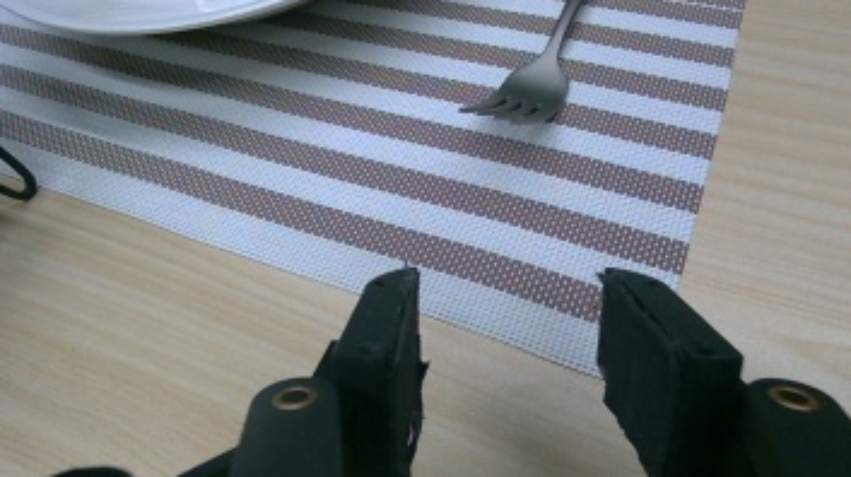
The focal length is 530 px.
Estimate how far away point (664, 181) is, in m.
0.166
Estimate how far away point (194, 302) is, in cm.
16.0
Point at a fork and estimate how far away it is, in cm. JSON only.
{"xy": [526, 99], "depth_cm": 18.3}
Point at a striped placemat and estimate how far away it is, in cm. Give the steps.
Location: (271, 136)
Edge pixels: (39, 179), (705, 179)
Span in pixels = 705 - 39 = 666 px
Real span ≈ 23.6 cm
Distance = focal length · real span / span in pixels = 530 · 23.6 / 666 = 18.8 cm
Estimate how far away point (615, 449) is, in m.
0.129
